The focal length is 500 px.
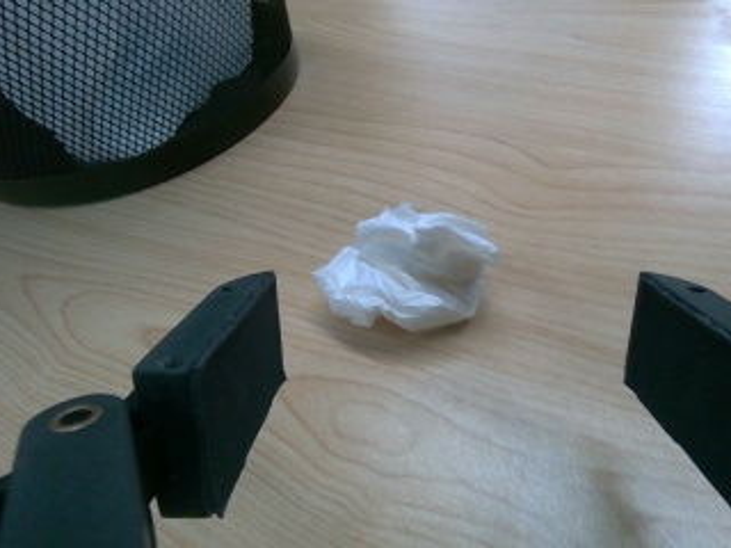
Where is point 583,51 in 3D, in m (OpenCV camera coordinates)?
(0.109, -0.112, 0.238)

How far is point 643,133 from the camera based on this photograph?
0.189 m

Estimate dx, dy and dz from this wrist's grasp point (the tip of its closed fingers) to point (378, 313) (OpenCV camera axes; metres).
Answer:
(-0.015, 0.005, 0.032)

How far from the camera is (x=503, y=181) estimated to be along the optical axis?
0.188 m

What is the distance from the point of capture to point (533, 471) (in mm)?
118

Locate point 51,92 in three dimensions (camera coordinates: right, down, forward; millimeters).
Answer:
(-122, -71, 205)

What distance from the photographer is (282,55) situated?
26.0cm

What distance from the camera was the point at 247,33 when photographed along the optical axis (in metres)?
0.238

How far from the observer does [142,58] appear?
0.693ft

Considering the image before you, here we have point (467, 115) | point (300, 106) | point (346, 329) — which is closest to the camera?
point (346, 329)

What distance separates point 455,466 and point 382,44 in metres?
0.244

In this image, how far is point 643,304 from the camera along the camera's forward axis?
0.288ft

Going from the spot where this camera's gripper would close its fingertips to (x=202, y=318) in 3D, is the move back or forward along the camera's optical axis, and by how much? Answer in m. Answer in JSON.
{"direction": "back", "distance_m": 0.032}

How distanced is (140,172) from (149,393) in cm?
18.9

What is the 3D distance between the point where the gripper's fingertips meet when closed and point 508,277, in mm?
54

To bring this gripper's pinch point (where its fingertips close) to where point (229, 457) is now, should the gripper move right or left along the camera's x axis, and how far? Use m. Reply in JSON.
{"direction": "left", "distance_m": 0.039}

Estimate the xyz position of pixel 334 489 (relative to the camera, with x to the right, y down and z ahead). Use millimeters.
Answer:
(-8, 55, 127)

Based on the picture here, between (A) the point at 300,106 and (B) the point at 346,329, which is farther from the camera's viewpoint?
(A) the point at 300,106

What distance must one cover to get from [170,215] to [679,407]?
0.199 meters

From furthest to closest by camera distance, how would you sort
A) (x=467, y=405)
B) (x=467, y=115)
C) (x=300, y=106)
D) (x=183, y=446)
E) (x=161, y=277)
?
(x=300, y=106) > (x=467, y=115) > (x=161, y=277) > (x=467, y=405) > (x=183, y=446)

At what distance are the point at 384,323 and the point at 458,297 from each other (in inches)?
1.02

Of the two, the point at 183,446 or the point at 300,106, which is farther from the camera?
the point at 300,106

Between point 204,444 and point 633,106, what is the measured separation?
0.213m

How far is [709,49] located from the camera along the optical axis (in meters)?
0.219

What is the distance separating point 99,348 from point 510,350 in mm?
136

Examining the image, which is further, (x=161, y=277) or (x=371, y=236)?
(x=161, y=277)

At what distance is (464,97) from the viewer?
23.2 cm
